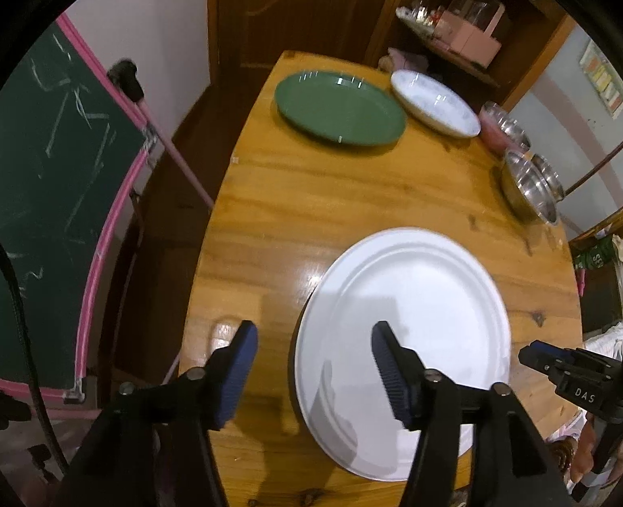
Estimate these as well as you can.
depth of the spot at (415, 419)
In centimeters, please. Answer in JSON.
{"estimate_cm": 6.1}

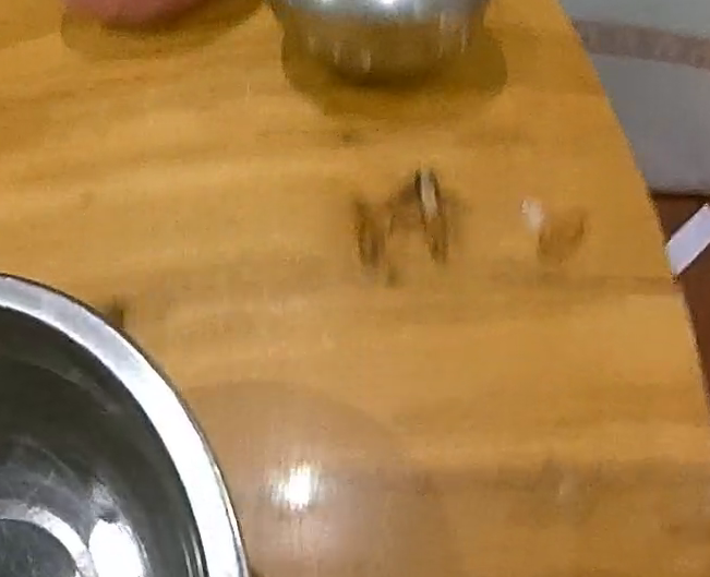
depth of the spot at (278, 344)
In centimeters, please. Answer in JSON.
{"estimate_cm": 25.0}

